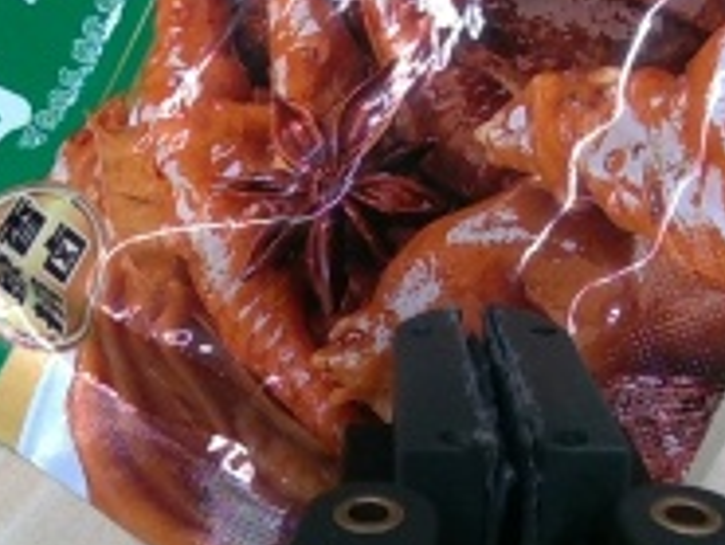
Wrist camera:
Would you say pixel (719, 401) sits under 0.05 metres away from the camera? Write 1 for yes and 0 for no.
0
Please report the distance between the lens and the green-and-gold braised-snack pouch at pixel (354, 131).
about 0.121 metres
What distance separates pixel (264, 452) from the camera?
about 0.116 metres
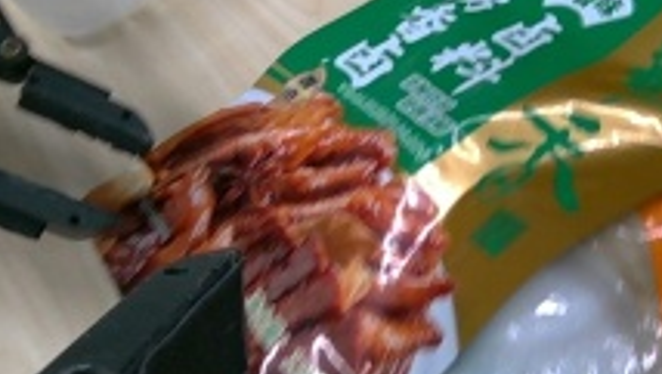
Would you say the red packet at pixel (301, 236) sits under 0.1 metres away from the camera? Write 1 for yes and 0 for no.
0
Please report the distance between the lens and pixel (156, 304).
about 0.081 metres
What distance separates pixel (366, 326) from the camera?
about 0.181 metres
